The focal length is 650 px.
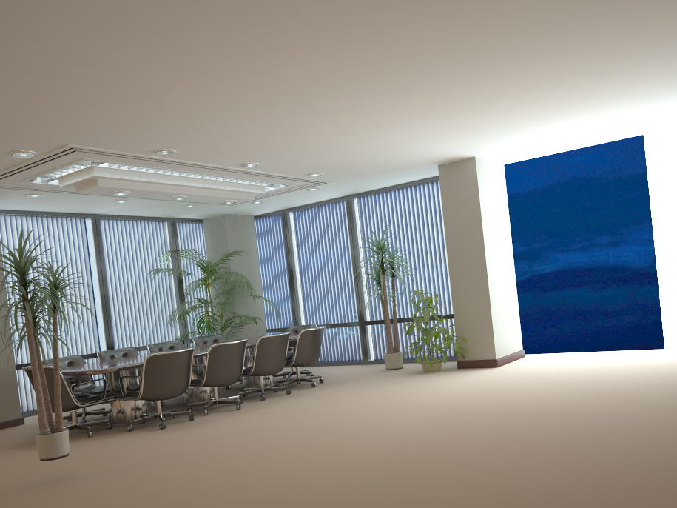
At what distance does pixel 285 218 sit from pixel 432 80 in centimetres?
709

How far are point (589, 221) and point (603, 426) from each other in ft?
102

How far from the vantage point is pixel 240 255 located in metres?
11.9

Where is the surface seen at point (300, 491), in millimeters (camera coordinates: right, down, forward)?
(-249, 1555, 4174)

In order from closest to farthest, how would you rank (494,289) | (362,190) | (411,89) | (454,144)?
(411,89)
(454,144)
(494,289)
(362,190)

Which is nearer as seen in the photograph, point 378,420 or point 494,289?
point 378,420

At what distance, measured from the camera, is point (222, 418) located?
24.4 ft

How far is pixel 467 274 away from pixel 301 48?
5.44 meters

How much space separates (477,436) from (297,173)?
521cm

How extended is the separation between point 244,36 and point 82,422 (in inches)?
205

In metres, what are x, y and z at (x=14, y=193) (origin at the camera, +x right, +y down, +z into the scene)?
(-4.21, -0.77, 8.69)

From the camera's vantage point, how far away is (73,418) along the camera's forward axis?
24.3ft

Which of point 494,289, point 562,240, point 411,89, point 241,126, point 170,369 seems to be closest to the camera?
point 411,89

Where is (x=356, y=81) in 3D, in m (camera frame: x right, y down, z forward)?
(0.15, -1.45, 5.66)

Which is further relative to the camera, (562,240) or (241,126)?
(562,240)

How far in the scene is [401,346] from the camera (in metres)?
11.3

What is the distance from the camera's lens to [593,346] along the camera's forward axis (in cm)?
3348

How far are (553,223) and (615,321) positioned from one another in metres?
6.00

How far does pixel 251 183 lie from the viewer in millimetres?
9770

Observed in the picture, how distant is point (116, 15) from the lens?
13.3 ft

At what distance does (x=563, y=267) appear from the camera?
34.1 metres

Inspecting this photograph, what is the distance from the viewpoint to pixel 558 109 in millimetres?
7293

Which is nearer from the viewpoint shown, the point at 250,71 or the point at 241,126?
the point at 250,71
